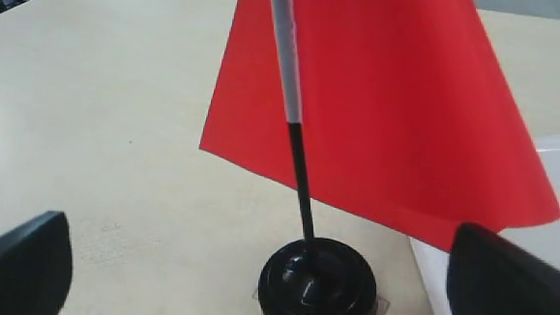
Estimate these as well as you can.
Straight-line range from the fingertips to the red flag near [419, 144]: 84 millimeters.
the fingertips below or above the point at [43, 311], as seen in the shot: Above.
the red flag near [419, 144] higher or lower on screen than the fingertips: Higher.
